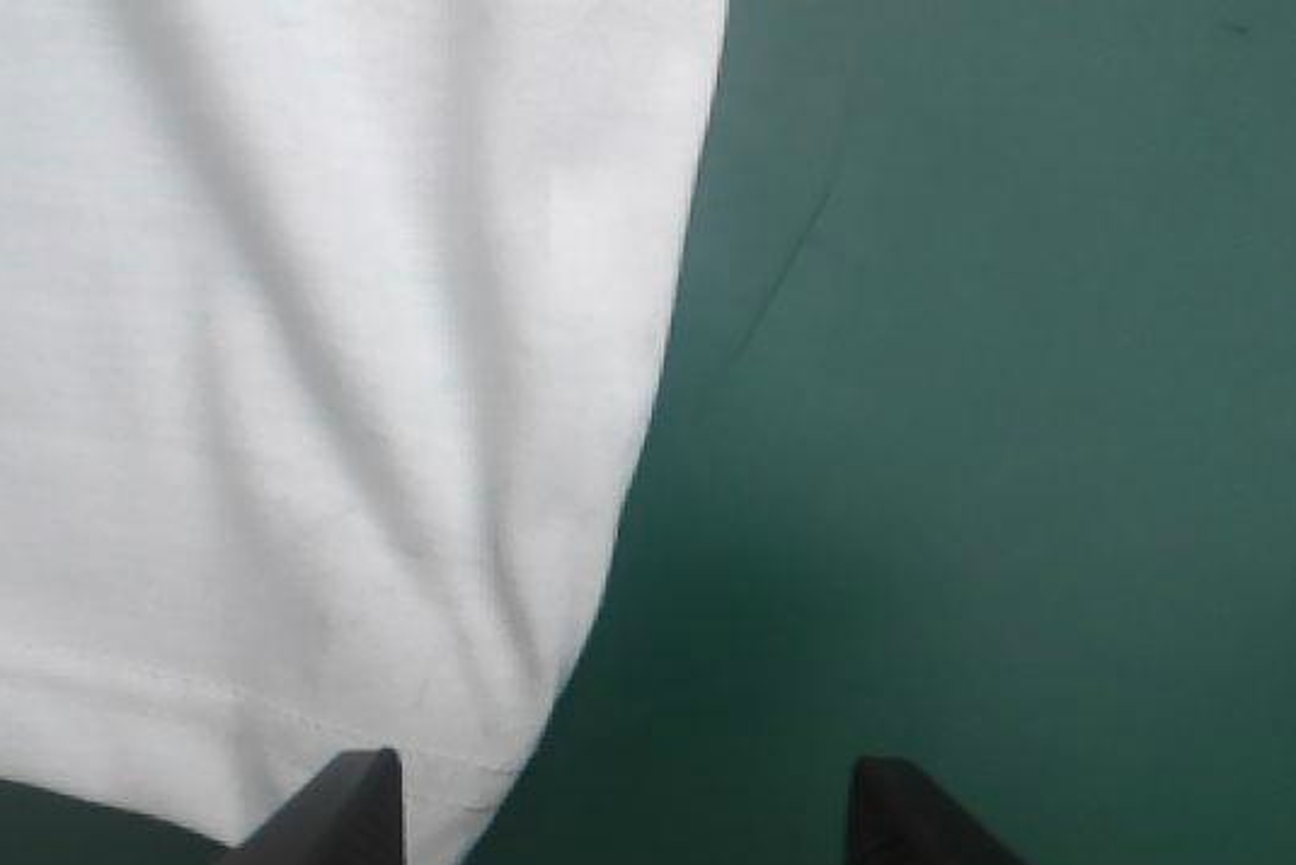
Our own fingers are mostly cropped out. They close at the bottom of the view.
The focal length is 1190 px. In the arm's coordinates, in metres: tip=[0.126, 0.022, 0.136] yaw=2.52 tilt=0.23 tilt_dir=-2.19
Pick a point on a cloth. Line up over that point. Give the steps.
Cloth: at (255, 313)
Going straight down, the gripper lands at: (618, 682)
Gap right in the image ≈ -0.053 m
Gap up in the image ≈ 0.053 m
Image right, in the arm's axes = (cos(yaw), sin(yaw)) = (cos(2.52), sin(2.52)) = (-0.813, 0.582)
Image up, in the arm's axes = (-sin(yaw), cos(yaw)) = (-0.582, -0.813)
Move = gap right · image right + gap up · image up = -0.053 · (-0.813, 0.582) + 0.053 · (-0.582, -0.813) = (0.012, -0.074) m
Goal = tip + move = (0.126, 0.022) + (0.012, -0.074) = (0.138, -0.052) m
Length of the move = √(0.012² + (-0.074)²) = 0.075 m
Lined up to begin with (within 0.02 m)? 0.075 ≥ 0.02, so no
